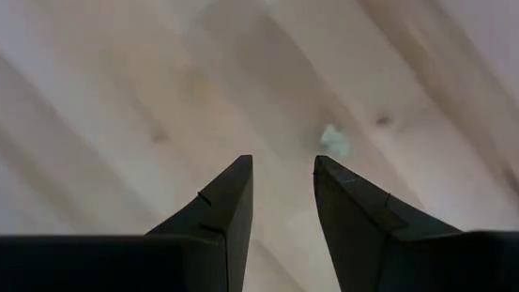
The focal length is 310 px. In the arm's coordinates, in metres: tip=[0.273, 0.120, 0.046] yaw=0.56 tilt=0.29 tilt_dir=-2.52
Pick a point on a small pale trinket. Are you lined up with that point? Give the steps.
Small pale trinket: pixel (335, 142)
Spot straight below the gripper: (312, 124)
Error right in the picture ≈ 0.012 m
Error up in the picture ≈ -0.009 m
Picture right, in the arm's axes = (cos(yaw), sin(yaw)) = (cos(0.56), sin(0.56)) = (0.847, 0.531)
Picture up, in the arm's axes = (-sin(yaw), cos(yaw)) = (-0.531, 0.847)
Move = error right × picture right + error up × picture up = 0.012 × (0.847, 0.531) + (-0.009) × (-0.531, 0.847) = (0.015, -0.001) m
Target = tip + move = (0.273, 0.120) + (0.015, -0.001) = (0.288, 0.119) m
Distance to move = √(0.015² + (-0.001)²) = 0.015 m
Lined up (within 0.02 m)? 0.015 < 0.02, so yes
